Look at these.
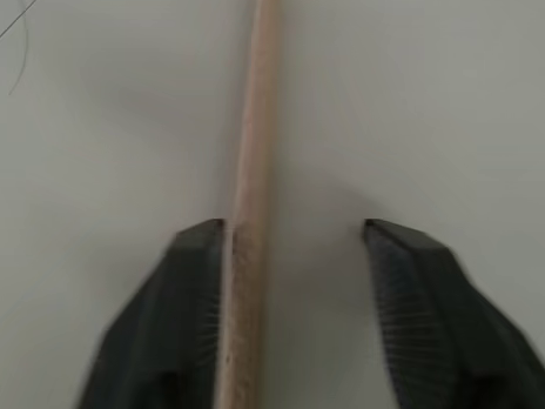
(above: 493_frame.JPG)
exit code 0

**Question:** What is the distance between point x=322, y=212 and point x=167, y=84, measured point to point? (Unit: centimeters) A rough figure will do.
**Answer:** Approximately 5cm.

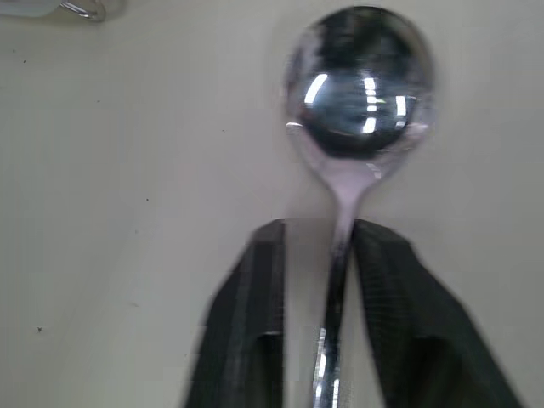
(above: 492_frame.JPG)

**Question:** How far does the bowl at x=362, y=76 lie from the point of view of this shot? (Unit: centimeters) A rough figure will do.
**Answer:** I'd estimate 9cm.

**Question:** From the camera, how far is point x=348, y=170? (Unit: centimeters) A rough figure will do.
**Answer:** Estimated at 10cm.

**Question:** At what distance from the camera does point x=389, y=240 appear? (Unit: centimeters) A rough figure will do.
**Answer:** Close to 8cm.

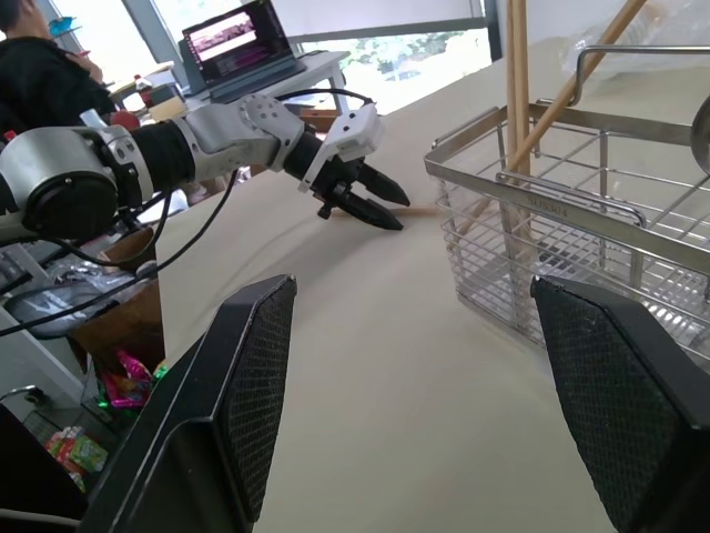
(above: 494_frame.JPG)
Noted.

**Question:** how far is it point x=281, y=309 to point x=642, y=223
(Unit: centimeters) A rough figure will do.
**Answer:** Looks like 15cm.

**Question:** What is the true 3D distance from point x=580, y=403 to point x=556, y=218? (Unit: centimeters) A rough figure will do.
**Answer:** About 14cm, straight-line.

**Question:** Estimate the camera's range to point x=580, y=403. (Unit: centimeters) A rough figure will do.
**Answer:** It's 8cm away.

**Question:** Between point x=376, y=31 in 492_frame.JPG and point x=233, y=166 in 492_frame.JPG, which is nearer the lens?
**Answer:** Point x=376, y=31 in 492_frame.JPG, I think.

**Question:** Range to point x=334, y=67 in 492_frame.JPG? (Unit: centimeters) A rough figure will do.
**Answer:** 10cm, roughly.

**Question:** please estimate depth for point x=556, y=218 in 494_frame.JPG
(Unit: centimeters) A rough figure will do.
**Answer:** Estimated at 20cm.

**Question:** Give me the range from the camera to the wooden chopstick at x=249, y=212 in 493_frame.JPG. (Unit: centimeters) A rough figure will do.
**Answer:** I'd estimate 10cm.

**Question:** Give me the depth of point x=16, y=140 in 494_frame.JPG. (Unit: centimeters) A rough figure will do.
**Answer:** About 32cm.

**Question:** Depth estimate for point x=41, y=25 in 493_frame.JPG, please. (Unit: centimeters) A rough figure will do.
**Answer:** The camera is 13cm from point x=41, y=25 in 493_frame.JPG.

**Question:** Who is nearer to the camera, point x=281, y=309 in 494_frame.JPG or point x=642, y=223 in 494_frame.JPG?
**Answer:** Point x=281, y=309 in 494_frame.JPG is in front.

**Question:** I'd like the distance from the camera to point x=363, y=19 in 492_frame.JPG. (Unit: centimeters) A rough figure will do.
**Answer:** Looks like 10cm.

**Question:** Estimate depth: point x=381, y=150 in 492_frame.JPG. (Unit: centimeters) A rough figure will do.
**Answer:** Depth: 10cm.

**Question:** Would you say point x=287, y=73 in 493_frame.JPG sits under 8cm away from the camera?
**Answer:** nope

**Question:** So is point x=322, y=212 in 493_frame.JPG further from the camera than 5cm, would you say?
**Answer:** yep

